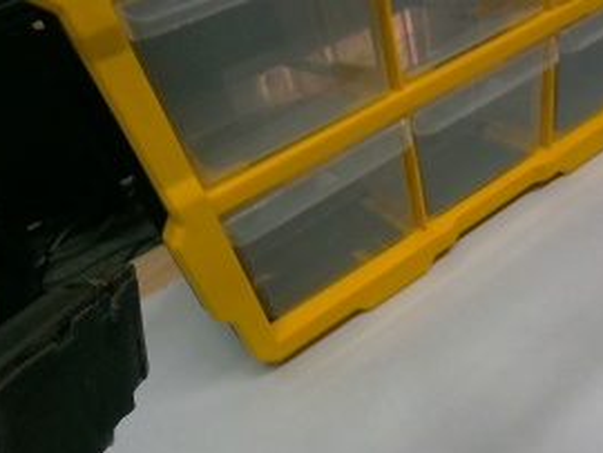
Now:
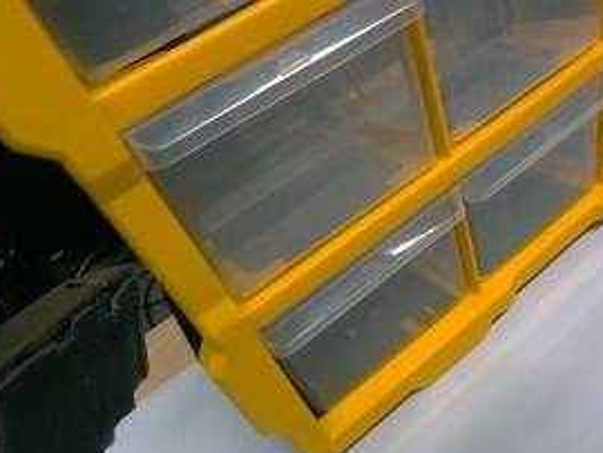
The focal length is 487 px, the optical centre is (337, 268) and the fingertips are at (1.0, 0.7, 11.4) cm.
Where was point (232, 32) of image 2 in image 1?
out of view
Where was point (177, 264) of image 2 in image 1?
[151, 135]
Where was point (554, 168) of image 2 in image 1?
[504, 134]
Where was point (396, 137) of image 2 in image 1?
[355, 73]
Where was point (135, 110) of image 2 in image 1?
out of view
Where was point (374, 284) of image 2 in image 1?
[326, 192]
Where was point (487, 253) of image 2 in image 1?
[435, 197]
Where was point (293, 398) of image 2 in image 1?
[246, 290]
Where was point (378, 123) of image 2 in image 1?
[341, 63]
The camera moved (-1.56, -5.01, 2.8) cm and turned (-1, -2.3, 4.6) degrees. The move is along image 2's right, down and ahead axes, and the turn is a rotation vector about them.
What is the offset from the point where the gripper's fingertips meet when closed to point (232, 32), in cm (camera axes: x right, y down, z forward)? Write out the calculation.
Match in image 1: out of view, so can't triangulate
Depth by eye ≈ 15.2 cm
Right of the camera = (x − centre x) × depth / focal length = (232 − 337) × 15.2 / 487 = -3.3 cm
Down from the camera = (y − centre y) × depth / focal length = (32 − 268) × 15.2 / 487 = -7.4 cm
From the fingertips = (right, down, depth) − fingertips = (-3.3, -7.4, 15.2) − (1.0, 0.7, 11.4) = (-4.3, -8.1, 3.8) cm
Would closing now pinch that exact spot? no
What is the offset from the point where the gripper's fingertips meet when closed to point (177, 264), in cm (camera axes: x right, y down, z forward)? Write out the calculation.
Match in image 1: (151, 135)
Lens distortion: small
With the camera's turn undone = (151, 135) rotated by (1, 2.3, -4.6) degrees = (162, 142)
Disparity in y = 142 − 264 = -122 px
Pixels from centre = 142 − 268 = -126 px
Depth = (focal length × move down − pixels from centre × move ahead) / disparity = (487 × (-5.01) − (-126) × 2.8) / (-122) = (-2439.87 − (-352.8)) / (-122) = -2087.07 / (-122) = 17.1 cm
Right of the camera = (x − centre x) × depth / focal length = (177 − 337) × 17.1 / 487 = -5.6 cm
Down from the camera = (y − centre y) × depth / focal length = (264 − 268) × 17.1 / 487 = -0.1 cm
From the fingertips = (right, down, depth) − fingertips = (-5.6, -0.1, 17.1) − (1.0, 0.7, 11.4) = (-6.6, -0.8, 5.7) cm
Would closing now pinch that exact spot? no
